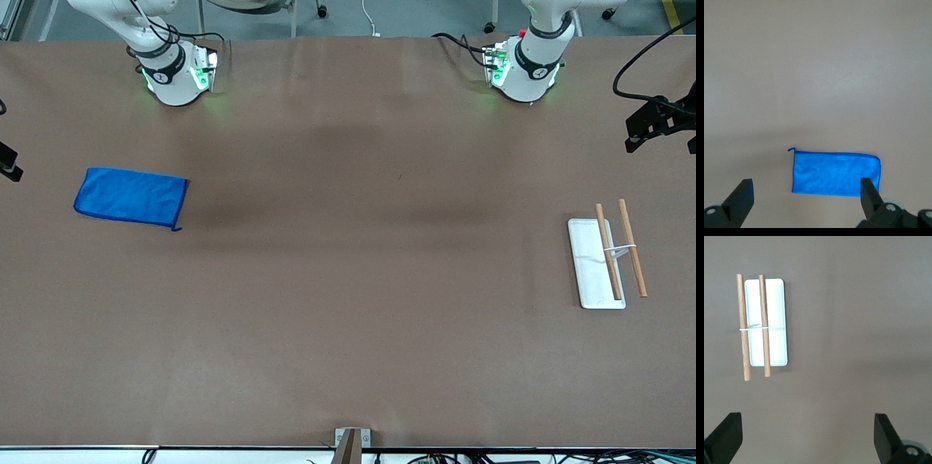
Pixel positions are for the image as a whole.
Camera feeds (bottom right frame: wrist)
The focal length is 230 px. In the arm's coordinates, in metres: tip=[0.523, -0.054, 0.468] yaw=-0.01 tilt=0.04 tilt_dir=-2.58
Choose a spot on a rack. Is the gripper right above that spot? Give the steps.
Rack: at (753, 328)
Going straight down, the gripper lands at: (824, 345)
Offset right in the image ≈ -0.157 m
Offset up in the image ≈ 0.058 m
Image right, in the arm's axes = (cos(yaw), sin(yaw)) = (cos(-0.01), sin(-0.01)) = (1.000, -0.010)
Image up, in the arm's axes = (-sin(yaw), cos(yaw)) = (0.010, 1.000)
Move = offset right × image right + offset up × image up = -0.157 × (1.000, -0.010) + 0.058 × (0.010, 1.000) = (-0.156, 0.060) m
Target = tip + move = (0.523, -0.054) + (-0.156, 0.060) = (0.367, 0.006) m
Length of the move = √((-0.156)² + 0.060²) = 0.167 m
Lined up (within 0.02 m)? 0.167 ≥ 0.02, so no
